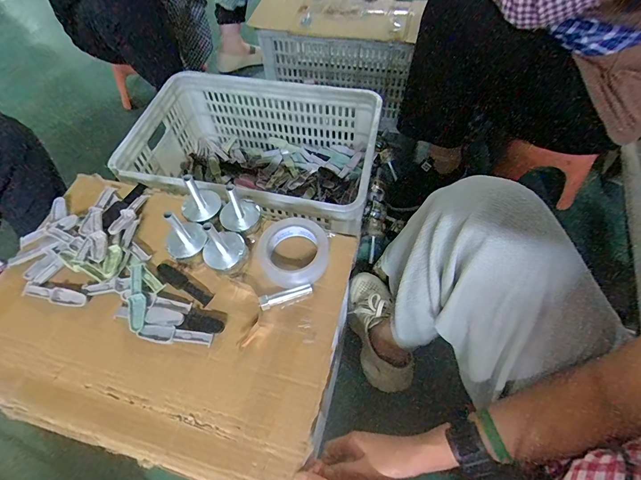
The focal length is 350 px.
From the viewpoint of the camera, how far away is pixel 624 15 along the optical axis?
55.3 centimetres

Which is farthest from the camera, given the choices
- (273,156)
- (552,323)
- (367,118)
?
(273,156)

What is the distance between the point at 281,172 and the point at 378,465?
71.6 centimetres

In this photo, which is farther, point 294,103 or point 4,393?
point 294,103

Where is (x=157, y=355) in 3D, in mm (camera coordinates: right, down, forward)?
(-222, 157, 473)

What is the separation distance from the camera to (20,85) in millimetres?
1478

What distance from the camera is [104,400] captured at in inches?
17.42

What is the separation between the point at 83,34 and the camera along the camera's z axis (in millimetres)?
1005

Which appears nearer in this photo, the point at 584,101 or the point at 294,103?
the point at 584,101

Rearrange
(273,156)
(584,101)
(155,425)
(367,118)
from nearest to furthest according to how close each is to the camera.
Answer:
(155,425) → (584,101) → (367,118) → (273,156)

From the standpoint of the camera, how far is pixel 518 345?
39.7cm

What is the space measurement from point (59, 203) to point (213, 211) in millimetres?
277

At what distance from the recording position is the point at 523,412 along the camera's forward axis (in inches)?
15.13

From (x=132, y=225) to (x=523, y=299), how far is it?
567 mm

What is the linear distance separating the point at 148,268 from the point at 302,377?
0.945 feet

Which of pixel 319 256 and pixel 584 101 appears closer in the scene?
pixel 319 256

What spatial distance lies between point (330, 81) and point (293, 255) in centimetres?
76.4

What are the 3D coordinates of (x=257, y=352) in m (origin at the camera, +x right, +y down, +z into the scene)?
(-0.084, 0.152, 0.466)

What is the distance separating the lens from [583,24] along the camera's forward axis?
0.582m

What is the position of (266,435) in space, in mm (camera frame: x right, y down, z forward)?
(-64, 234, 415)

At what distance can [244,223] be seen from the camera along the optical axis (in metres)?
0.546

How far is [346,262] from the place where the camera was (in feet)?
1.766

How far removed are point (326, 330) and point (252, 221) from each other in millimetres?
201
